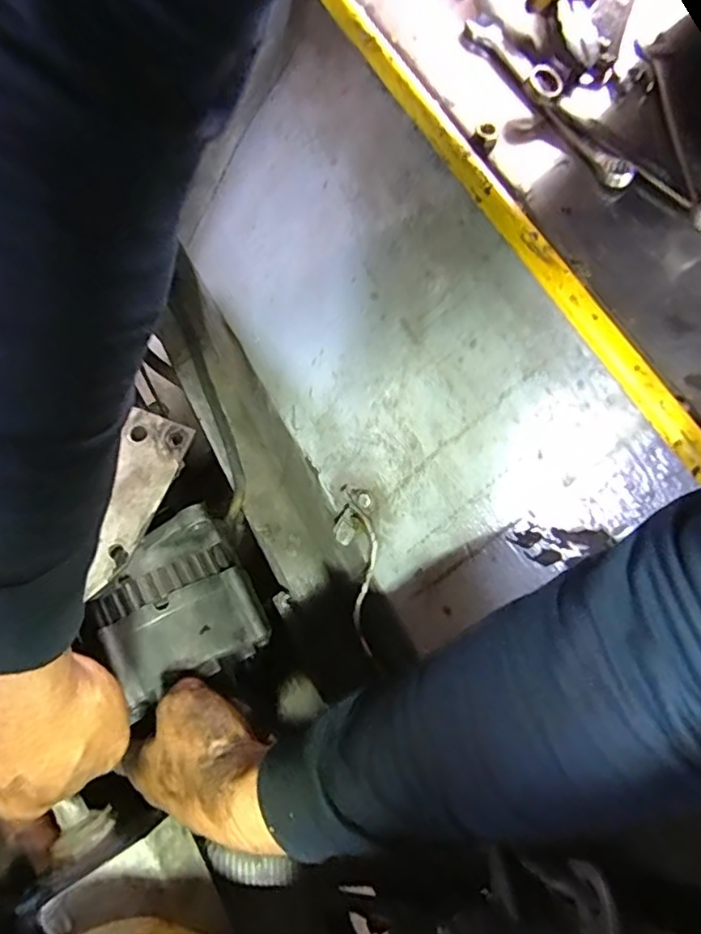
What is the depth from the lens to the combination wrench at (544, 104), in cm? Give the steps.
Opposite edges: (471, 19), (628, 187)
True size across the view ≈ 13.9 cm
Apparent size = √((628 − 471)² + (187 − 19)²) = 230 px
Focal length ≈ 590 px
Depth = focal length × true size ÷ apparent size = 590 × 13.9 ÷ 230 = 35.7 cm
